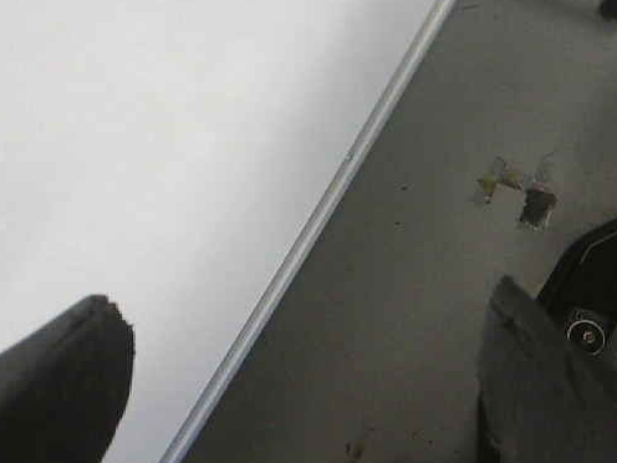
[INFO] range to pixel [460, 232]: 1.071 m
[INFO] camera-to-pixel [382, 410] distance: 1.046 m
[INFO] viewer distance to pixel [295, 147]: 0.429 m
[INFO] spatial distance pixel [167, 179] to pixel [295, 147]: 0.100 m
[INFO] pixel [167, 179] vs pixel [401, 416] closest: pixel [167, 179]
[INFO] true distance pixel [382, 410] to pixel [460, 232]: 0.332 m
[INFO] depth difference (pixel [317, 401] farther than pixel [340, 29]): 0.651 m
